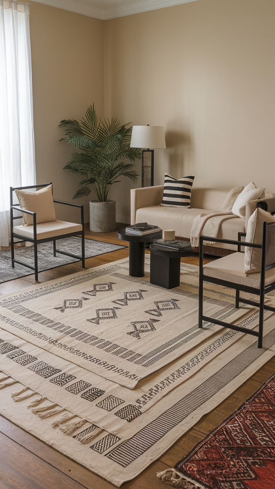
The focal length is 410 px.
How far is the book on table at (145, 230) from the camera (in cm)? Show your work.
Endpoints: (125, 232), (157, 226)
Actual size ≈ 31.6 cm
Size in pixels = √((157 - 125)² + (232 - 226)²) = 33 px
Depth = focal length × actual size / size in pixels = 410 × 31.6 / 33 = 392.6 cm
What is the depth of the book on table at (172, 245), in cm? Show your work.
Endpoints: (153, 242), (191, 247)
Actual size ≈ 33.0 cm
Size in pixels = √((191 - 153)² + (247 - 242)²) = 38 px
Depth = focal length × actual size / size in pixels = 410 × 33.0 / 38 = 356.1 cm
